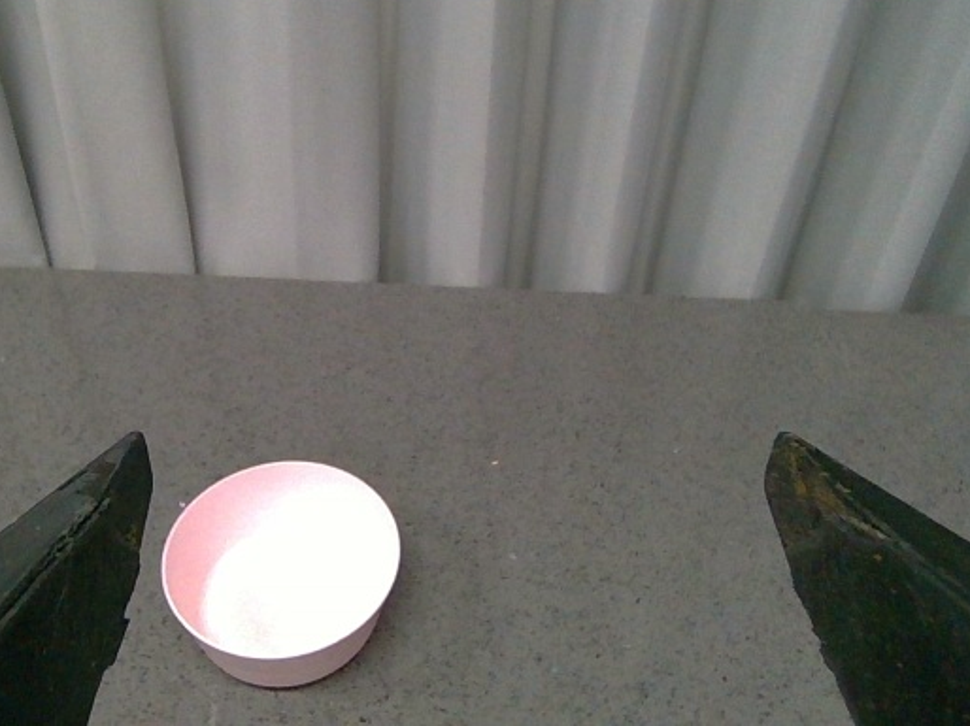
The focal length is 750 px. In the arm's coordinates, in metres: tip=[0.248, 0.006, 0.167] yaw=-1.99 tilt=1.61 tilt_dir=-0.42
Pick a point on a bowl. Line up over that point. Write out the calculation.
Bowl: pixel (282, 570)
Spot straight below the gripper: below the image
Offset right in the image: about -0.071 m
Offset up in the image: about 0.228 m
Image right, in the arm's axes = (cos(yaw), sin(yaw)) = (cos(-1.99), sin(-1.99)) = (-0.407, -0.913)
Image up, in the arm's axes = (-sin(yaw), cos(yaw)) = (0.913, -0.407)
Move = offset right * image right + offset up * image up = -0.071 * (-0.407, -0.913) + 0.228 * (0.913, -0.407) = (0.237, -0.028) m
Target = tip + move = (0.248, 0.006) + (0.237, -0.028) = (0.485, -0.022) m
Length of the move = sqrt(0.237^2 + (-0.028)^2) = 0.239 m
Lined up before the move (within 0.02 m)? 0.239 >= 0.02, so no
